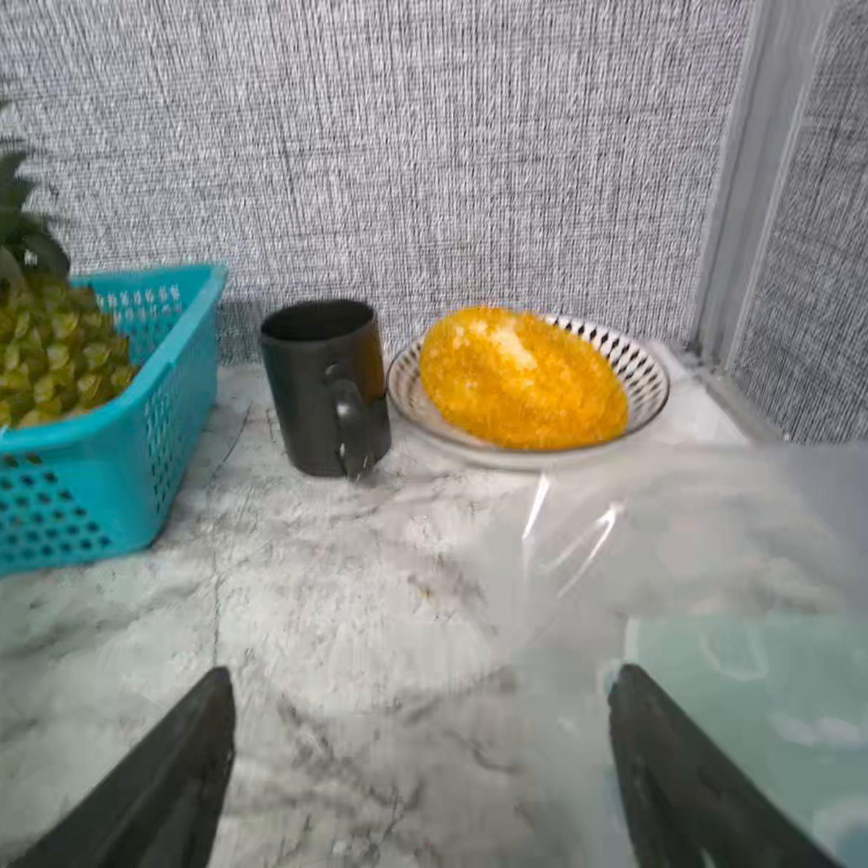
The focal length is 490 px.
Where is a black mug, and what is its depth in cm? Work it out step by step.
Position in the image: (348, 363)
Edges: (274, 401), (384, 379)
Apparent size = sqrt((384 - 274)^2 + (401 - 379)^2) = 112 px
Physical size ≈ 7.4 cm
Depth = focal length * physical size / apparent size = 490 * 7.4 / 112 = 32.4 cm
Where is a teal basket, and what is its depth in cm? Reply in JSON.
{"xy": [53, 495], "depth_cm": 25.3}
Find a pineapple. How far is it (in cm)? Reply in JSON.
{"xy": [15, 351], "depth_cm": 24.0}
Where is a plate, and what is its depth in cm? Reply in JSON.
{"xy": [641, 375], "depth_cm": 37.7}
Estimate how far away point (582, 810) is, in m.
0.178
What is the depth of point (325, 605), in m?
0.262
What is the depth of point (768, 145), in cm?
42.1
